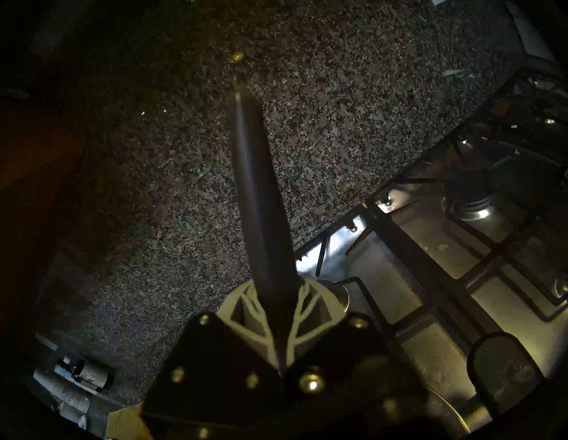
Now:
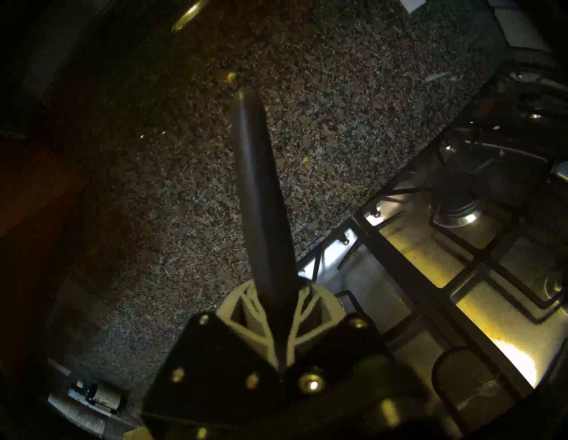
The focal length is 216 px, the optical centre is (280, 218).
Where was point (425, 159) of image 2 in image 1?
[442, 151]
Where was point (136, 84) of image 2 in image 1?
[148, 45]
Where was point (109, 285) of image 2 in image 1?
[103, 257]
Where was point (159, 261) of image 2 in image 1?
[157, 235]
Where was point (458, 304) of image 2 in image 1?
[473, 297]
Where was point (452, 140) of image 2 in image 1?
[468, 135]
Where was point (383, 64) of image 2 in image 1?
[407, 50]
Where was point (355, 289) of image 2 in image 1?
[364, 275]
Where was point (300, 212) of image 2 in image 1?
[309, 195]
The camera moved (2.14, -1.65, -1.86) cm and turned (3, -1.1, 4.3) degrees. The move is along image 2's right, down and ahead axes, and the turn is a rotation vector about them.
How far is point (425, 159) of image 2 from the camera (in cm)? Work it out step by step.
Same point in image 1: (442, 151)
Lens distortion: too large to triangulate
Estimated depth ~ 38.3 cm
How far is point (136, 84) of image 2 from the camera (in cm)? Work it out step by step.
Same point in image 1: (148, 45)
Lens distortion: too large to triangulate
Estimated depth ~ 33.4 cm
